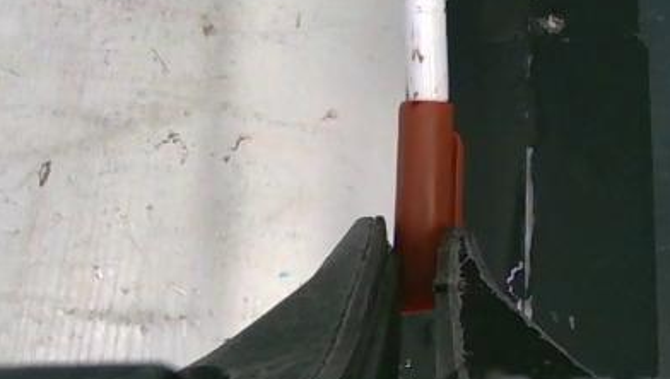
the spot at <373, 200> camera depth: 14 in.
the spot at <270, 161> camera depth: 14 in.
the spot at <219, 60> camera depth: 14 in.
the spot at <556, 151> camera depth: 14 in.
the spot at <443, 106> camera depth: 6 in.
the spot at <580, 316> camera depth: 14 in.
